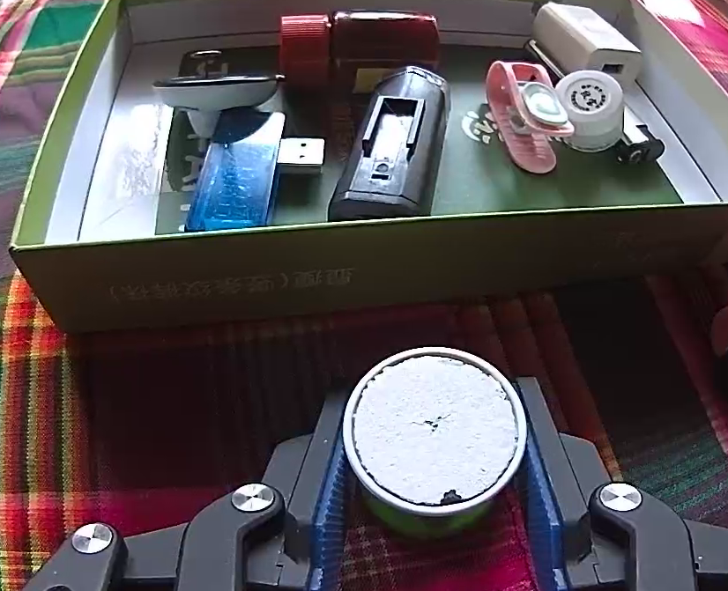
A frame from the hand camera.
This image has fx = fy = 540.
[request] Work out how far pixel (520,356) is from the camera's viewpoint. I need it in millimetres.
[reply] 144 mm.
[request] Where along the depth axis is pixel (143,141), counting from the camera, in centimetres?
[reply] 17.6 cm.
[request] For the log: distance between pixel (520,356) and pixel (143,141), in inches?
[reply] 5.7 in.
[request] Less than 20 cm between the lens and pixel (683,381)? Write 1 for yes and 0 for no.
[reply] 1
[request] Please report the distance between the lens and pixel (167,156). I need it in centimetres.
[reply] 17.2 cm.
